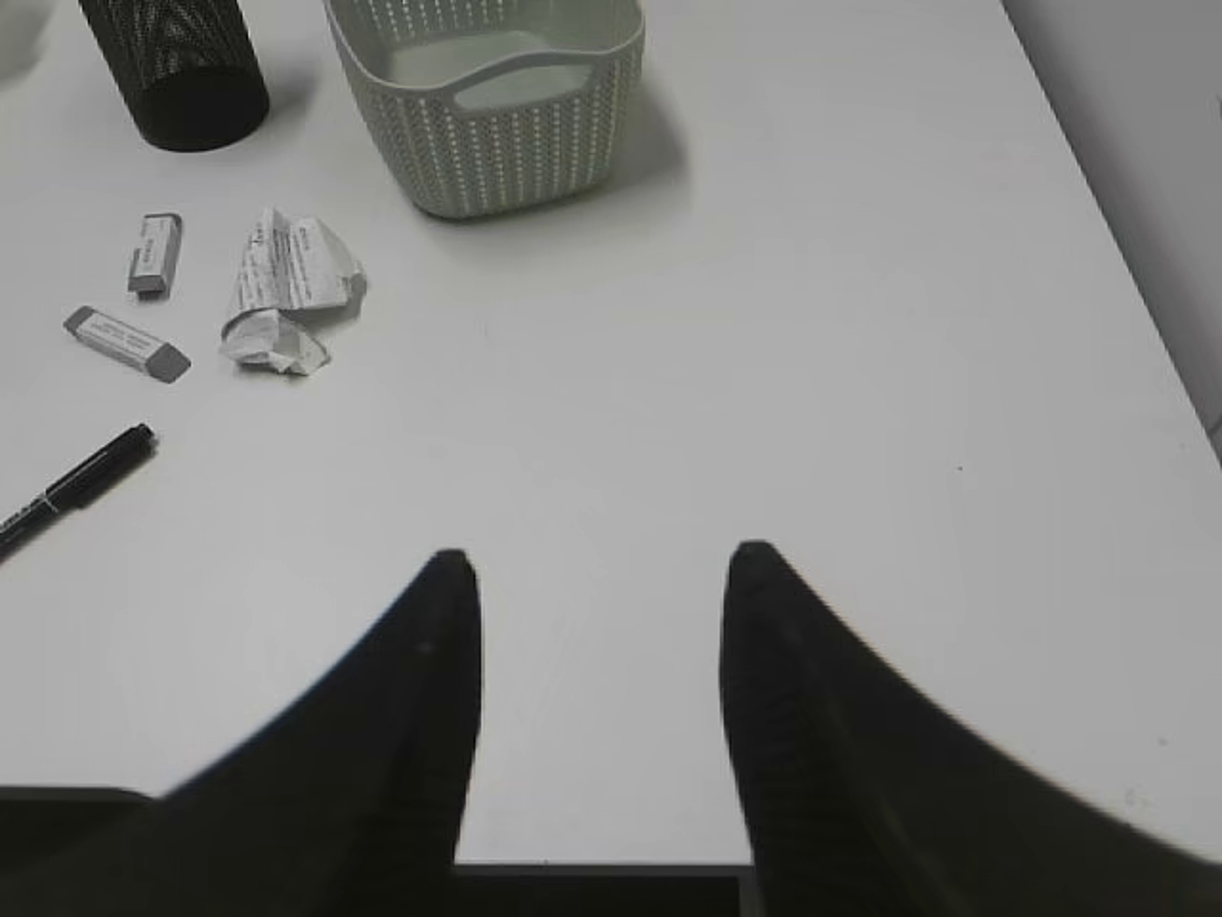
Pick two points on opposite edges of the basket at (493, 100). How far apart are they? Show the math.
True size ≈ 13.2 cm
Edges: (359, 108), (625, 108)
Size in the image = 625 − 359 = 266 px
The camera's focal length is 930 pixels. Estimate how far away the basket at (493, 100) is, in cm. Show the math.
Distance from the camera = focal length × true size ÷ size in the image = 930 × 13.2 ÷ 266 = 46.2 cm
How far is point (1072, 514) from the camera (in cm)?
39.0
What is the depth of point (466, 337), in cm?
45.4
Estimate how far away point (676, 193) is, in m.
0.52
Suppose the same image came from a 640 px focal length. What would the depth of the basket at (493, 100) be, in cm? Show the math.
Distance from the camera = focal length × true size ÷ size in the image = 640 × 13.2 ÷ 266 = 31.8 cm
